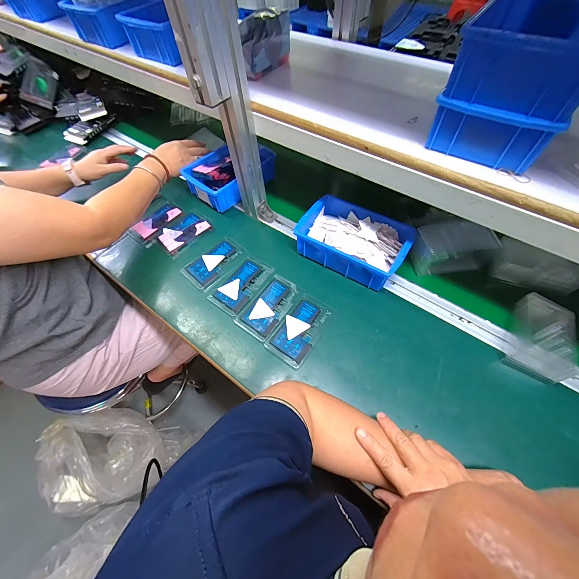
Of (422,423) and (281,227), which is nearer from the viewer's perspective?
(422,423)

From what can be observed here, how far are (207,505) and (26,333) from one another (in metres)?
0.552

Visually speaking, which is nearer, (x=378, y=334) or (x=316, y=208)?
(x=378, y=334)

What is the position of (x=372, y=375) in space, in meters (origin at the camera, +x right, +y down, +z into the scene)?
(0.133, 0.137, 0.435)

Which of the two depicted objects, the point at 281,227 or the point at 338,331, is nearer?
the point at 338,331

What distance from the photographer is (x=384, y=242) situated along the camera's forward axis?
531mm

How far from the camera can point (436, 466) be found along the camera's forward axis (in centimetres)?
30.7

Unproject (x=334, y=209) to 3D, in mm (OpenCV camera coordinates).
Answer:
(98, -172, 586)

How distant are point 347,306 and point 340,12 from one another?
0.599m

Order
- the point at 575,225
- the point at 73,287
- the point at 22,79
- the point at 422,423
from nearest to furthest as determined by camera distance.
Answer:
the point at 575,225 → the point at 422,423 → the point at 73,287 → the point at 22,79

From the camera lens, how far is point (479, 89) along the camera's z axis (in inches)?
11.30

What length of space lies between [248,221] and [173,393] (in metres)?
0.852

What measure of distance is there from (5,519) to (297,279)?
1.399 m

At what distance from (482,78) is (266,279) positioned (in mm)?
401

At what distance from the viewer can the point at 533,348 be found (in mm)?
432

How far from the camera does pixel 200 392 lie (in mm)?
1102

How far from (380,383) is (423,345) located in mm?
101

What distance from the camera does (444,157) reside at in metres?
0.358

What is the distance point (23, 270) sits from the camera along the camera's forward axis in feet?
1.499

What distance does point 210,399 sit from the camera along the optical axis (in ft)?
3.643

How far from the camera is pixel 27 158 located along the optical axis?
33.45 inches

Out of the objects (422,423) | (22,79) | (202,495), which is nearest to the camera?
(202,495)

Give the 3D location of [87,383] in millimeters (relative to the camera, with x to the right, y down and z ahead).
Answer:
(-453, 211, 611)
